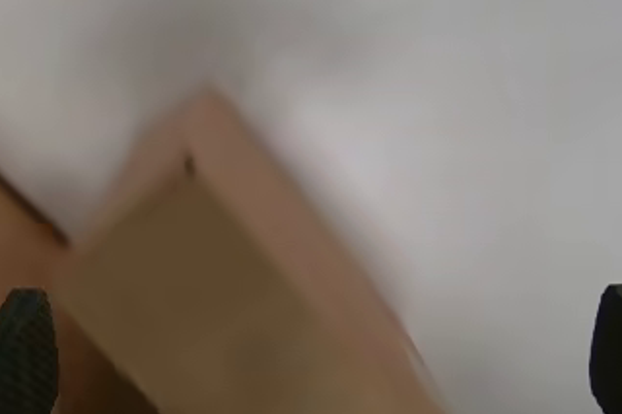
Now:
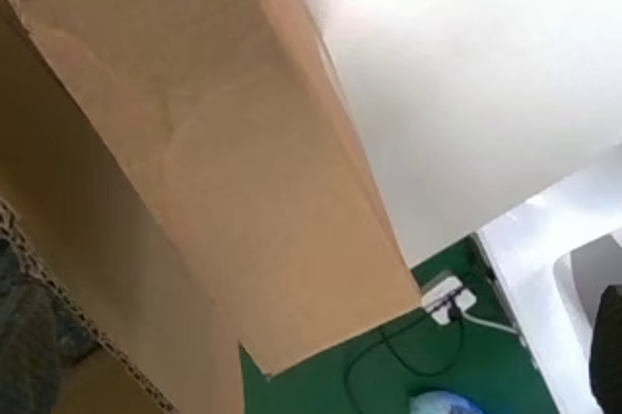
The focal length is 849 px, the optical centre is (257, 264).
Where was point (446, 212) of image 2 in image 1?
out of view
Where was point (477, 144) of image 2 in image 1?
[562, 389]
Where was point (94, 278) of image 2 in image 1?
out of view
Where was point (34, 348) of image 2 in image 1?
on the gripper
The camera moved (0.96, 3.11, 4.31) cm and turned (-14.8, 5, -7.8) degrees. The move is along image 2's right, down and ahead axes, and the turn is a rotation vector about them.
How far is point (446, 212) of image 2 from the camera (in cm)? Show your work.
In image 1: out of view, so can't triangulate
Estimated depth ≈ 51.5 cm
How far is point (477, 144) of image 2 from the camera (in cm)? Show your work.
In image 1: (562, 389)
Lens distortion: small
With the camera's turn undone = (562, 389) rotated by (14.8, -5, 7.8) degrees = (474, 203)
Disparity in y = 203 − 144 = 59 px
Pixels from centre = 203 − 264 = -61 px
Depth = (focal length × move down − pixels from centre × move ahead) ÷ disparity = (849 × 3.11 − (-61) × 4.31) ÷ 59 = (2640.39 − (-262.91)) ÷ 59 = 2903.3 ÷ 59 = 49.2 cm
